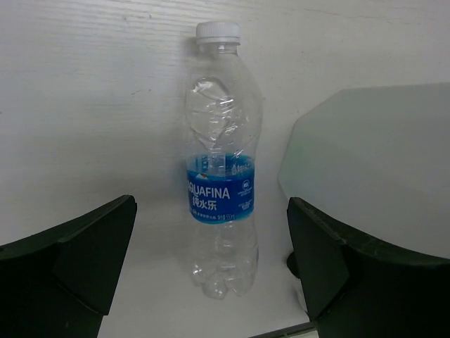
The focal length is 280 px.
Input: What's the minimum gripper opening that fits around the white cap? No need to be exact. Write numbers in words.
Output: thirteen millimetres
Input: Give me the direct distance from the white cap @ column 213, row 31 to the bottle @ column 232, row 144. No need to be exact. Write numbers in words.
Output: eighty millimetres
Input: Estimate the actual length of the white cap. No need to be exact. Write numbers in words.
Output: thirty millimetres
